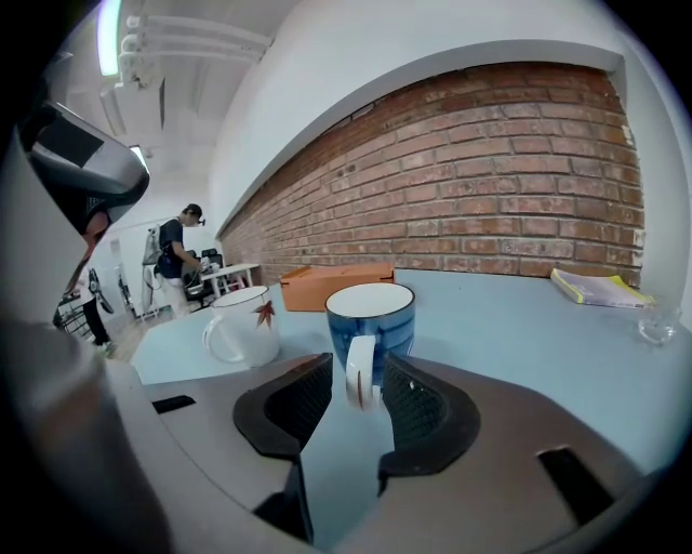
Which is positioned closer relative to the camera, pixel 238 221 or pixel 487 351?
pixel 487 351

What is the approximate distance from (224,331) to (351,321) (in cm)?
15.7

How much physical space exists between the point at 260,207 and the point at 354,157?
1100mm

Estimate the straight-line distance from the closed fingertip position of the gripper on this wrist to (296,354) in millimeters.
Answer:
137

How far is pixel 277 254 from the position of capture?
4.153 ft

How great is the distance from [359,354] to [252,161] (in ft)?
4.747

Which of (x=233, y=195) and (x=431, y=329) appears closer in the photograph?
(x=431, y=329)

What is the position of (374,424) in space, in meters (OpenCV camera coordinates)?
(0.018, 0.124, 0.107)

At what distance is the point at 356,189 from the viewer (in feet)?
2.105

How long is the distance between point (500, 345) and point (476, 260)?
35.7cm

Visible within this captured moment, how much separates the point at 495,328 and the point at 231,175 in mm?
2224

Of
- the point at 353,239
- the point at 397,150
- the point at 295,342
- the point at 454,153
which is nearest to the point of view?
the point at 295,342

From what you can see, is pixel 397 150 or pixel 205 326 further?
pixel 397 150

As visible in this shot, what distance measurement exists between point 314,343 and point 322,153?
86.0 centimetres

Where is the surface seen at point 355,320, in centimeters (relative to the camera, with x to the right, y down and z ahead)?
(0.1, 3.1, 11.0)

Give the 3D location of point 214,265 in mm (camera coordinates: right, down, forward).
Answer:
(-1529, -113, 1482)

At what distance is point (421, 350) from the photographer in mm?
188

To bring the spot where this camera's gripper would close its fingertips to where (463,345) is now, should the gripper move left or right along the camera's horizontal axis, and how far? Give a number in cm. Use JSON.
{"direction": "right", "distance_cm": 14.8}

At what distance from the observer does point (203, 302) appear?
2.208m

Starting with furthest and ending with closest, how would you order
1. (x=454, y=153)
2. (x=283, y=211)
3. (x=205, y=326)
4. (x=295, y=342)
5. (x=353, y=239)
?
(x=283, y=211) > (x=353, y=239) > (x=454, y=153) > (x=205, y=326) > (x=295, y=342)

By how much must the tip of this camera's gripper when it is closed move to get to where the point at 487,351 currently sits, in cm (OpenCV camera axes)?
(17.1, 3.9, 5.0)

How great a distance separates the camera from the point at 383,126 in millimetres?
484

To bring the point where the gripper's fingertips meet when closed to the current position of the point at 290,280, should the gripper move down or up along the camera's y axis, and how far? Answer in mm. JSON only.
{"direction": "up", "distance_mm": 43}

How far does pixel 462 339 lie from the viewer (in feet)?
0.622

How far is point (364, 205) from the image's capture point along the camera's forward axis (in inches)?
25.00

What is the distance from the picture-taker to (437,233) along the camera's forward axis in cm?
48.8

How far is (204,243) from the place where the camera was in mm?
2905
